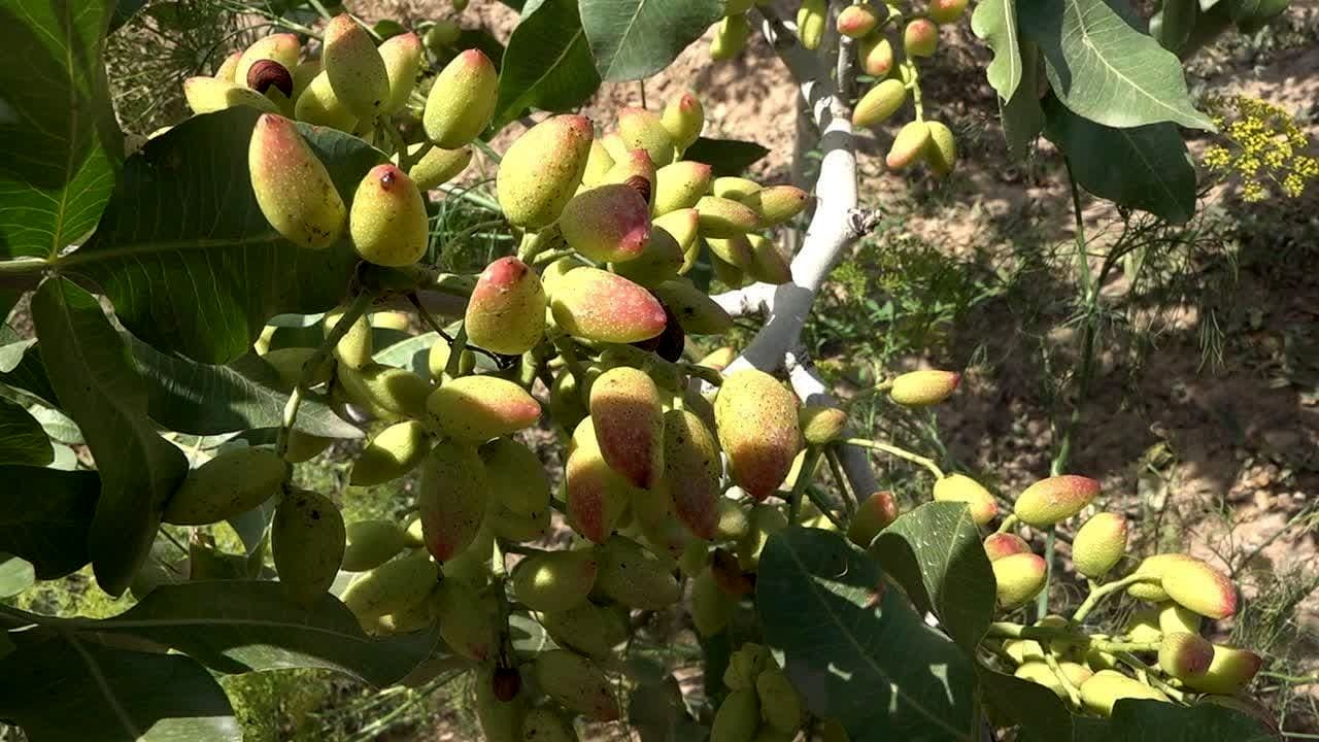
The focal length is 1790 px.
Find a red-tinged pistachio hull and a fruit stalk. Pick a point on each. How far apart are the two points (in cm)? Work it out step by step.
Red-tinged pistachio hull: pixel (293, 186), depth ≈ 27.8 cm
Fruit stalk: pixel (315, 366), depth ≈ 31.7 cm
Difference across the image ≈ 2.8 cm
Depth difference = 31.7 - 27.8 = 3.9 cm
Distance = √(difference across the image² + depth difference²) = √(2.8² + 3.9²) = 4.8 cm
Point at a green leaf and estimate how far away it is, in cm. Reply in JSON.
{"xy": [265, 630], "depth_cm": 31.4}
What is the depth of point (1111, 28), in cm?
39.3
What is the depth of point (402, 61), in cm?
34.4
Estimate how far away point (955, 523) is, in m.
0.338
